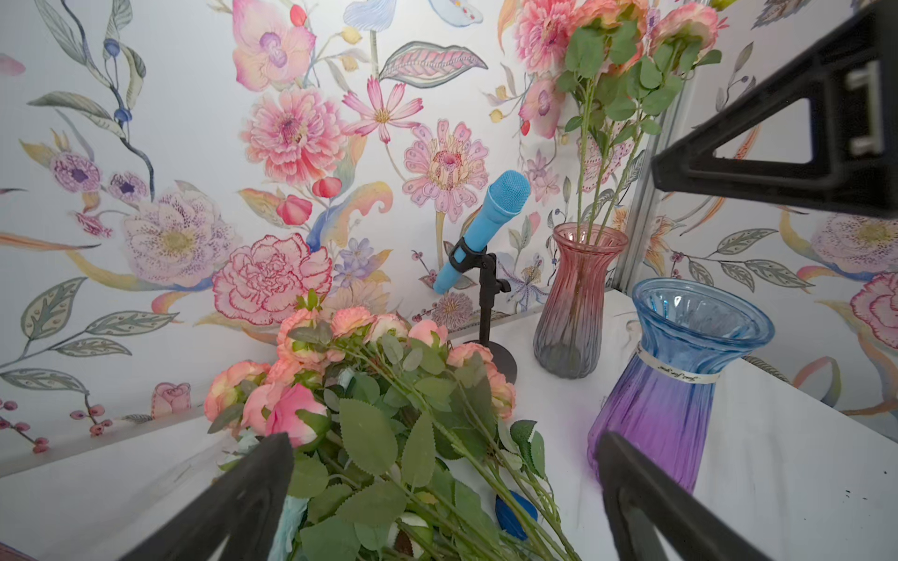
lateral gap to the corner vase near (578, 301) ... 0.193 meters right.
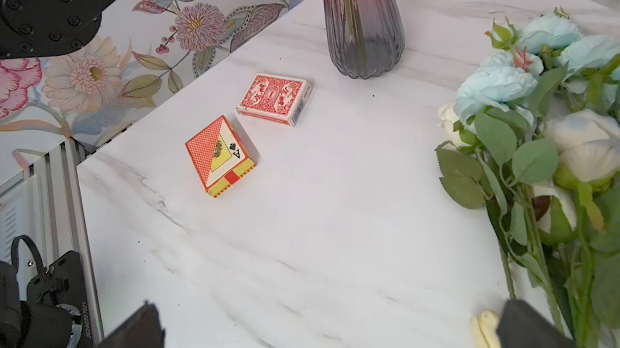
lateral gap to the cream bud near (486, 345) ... 0.121 meters right.
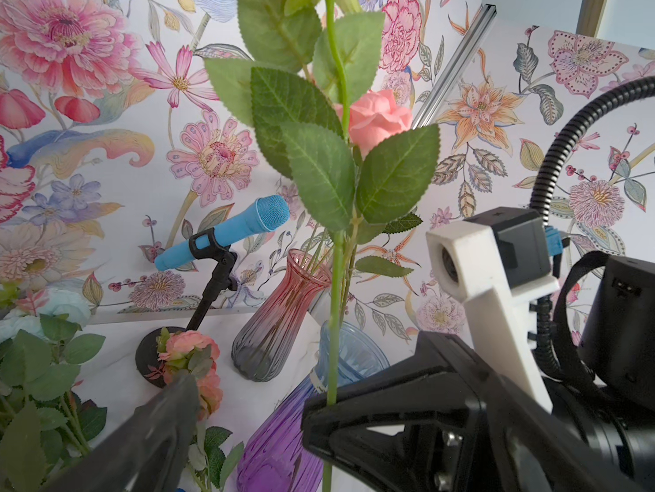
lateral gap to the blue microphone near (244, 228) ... 0.140 meters left.
